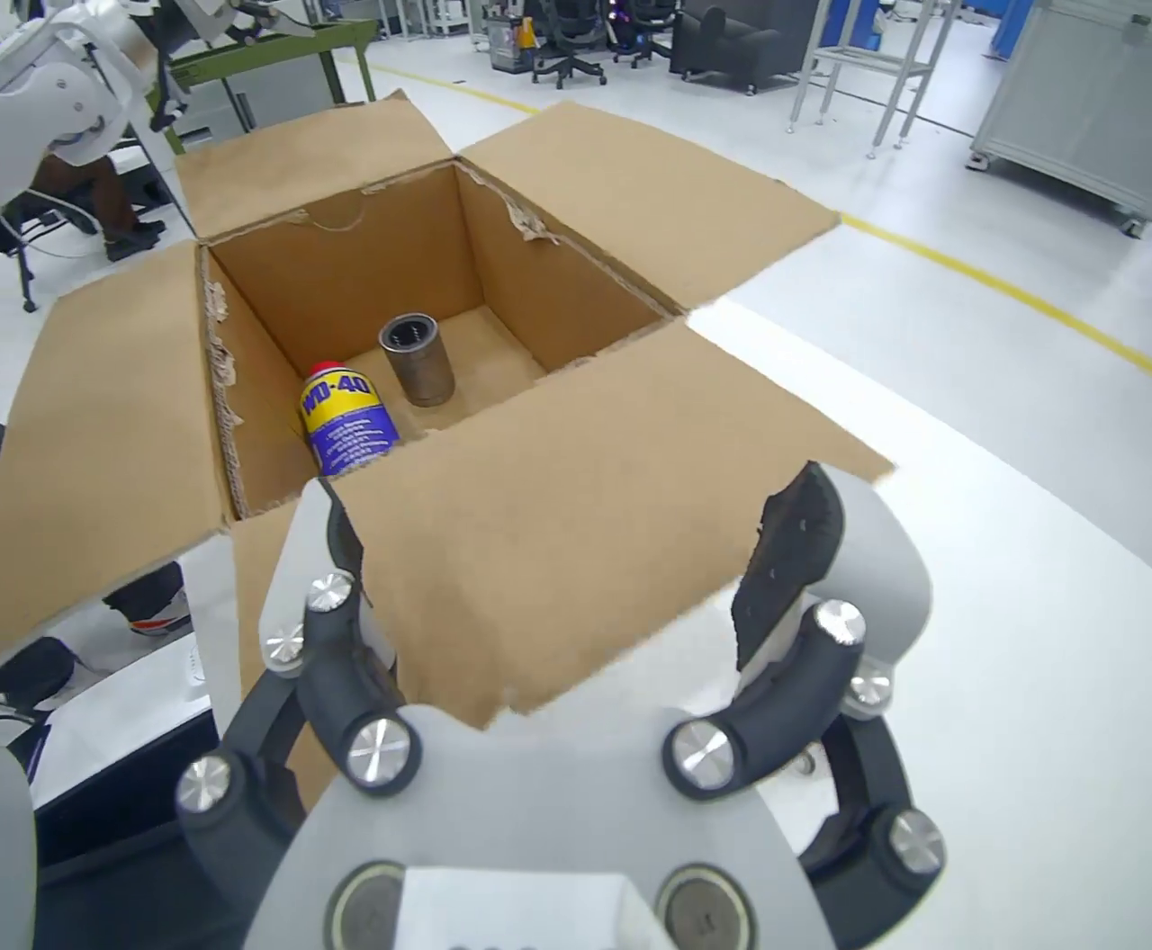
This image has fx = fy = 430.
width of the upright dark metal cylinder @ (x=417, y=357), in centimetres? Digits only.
4.9
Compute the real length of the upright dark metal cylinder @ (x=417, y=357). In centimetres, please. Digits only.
8.5
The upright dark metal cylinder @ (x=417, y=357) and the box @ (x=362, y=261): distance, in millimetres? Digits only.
126
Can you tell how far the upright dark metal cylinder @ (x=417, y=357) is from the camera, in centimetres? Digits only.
36.9
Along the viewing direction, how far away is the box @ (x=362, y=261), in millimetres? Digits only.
405
